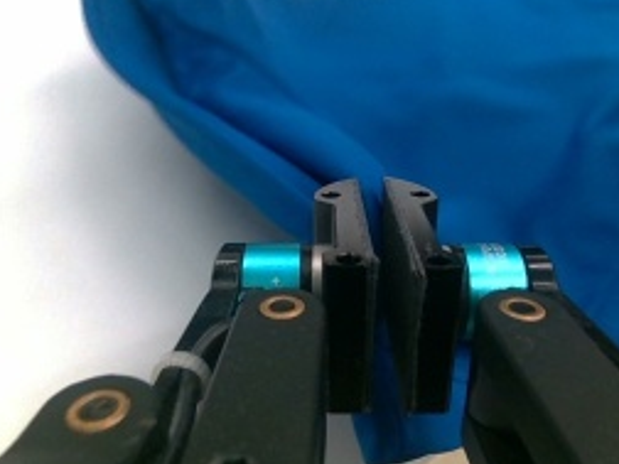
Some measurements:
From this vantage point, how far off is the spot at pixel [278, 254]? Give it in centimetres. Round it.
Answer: That's 9 cm.
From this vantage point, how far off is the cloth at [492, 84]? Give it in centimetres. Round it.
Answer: That's 24 cm.
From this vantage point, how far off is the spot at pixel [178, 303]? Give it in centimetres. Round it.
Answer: That's 16 cm.
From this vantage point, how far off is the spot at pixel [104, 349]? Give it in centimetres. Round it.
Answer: That's 15 cm.
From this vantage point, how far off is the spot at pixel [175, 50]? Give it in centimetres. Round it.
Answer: That's 18 cm.
